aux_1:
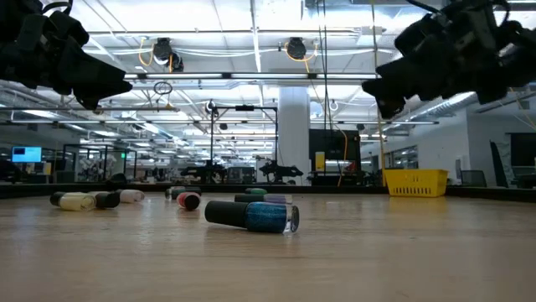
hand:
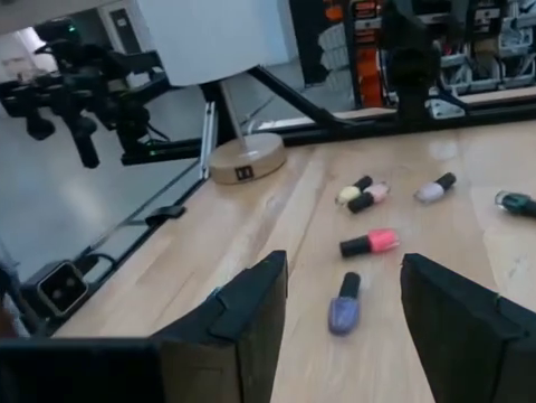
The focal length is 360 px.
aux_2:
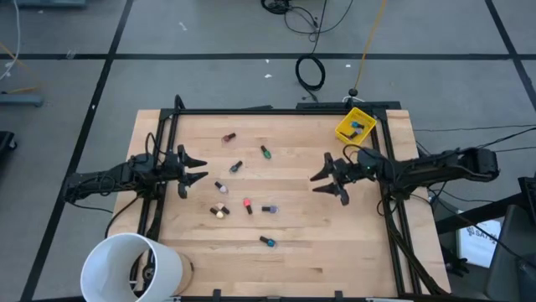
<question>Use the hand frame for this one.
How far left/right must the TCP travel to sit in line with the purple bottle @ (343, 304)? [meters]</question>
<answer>Right 0.019 m.</answer>
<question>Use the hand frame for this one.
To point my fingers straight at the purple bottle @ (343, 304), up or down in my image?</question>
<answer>Down.</answer>
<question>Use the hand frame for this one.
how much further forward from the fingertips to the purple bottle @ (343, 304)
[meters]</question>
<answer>0.154 m.</answer>
